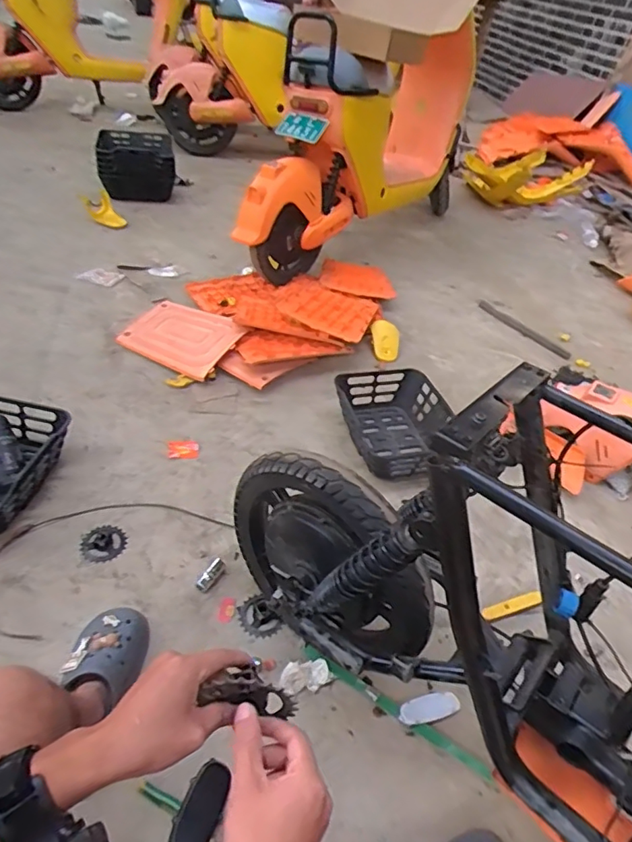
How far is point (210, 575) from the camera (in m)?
1.027
